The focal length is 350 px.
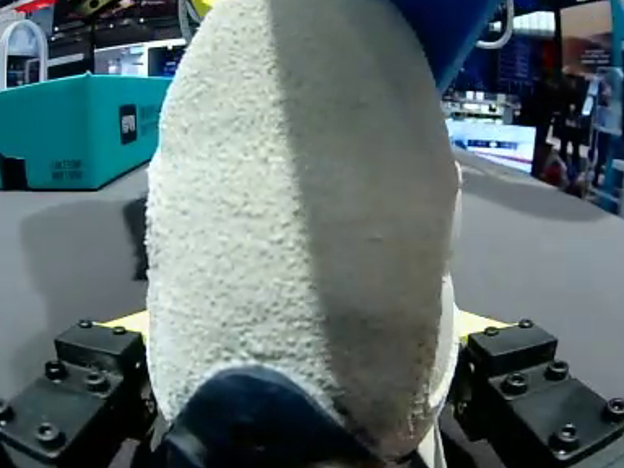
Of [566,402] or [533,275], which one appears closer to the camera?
[566,402]

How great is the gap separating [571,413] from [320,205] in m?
0.060

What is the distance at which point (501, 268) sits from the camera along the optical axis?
0.685 ft

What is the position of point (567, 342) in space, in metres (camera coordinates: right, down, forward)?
(0.127, 0.060, 0.133)

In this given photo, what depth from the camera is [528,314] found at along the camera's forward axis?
160 millimetres

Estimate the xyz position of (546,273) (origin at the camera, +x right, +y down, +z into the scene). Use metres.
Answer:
(0.160, 0.033, 0.196)

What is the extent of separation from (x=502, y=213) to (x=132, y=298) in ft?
1.069

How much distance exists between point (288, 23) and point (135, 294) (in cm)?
17.8

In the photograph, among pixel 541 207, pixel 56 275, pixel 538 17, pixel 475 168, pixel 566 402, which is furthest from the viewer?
pixel 538 17

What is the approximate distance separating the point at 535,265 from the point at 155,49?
16.888 feet

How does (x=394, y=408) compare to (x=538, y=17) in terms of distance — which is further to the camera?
(x=538, y=17)

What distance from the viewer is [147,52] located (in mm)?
3981

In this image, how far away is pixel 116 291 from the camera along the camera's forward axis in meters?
0.179

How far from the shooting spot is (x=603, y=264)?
7.75 inches

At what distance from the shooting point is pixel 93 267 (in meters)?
0.202

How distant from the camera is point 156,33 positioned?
3.947 metres

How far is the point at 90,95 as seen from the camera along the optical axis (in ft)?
1.036

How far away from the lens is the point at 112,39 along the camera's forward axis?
12.690 feet

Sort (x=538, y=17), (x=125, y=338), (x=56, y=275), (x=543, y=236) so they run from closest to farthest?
(x=125, y=338) < (x=56, y=275) < (x=543, y=236) < (x=538, y=17)

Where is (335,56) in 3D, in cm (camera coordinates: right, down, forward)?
(0.4, -2.8, 4.8)

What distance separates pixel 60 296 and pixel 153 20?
5.266m

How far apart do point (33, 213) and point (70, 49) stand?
18.578 feet
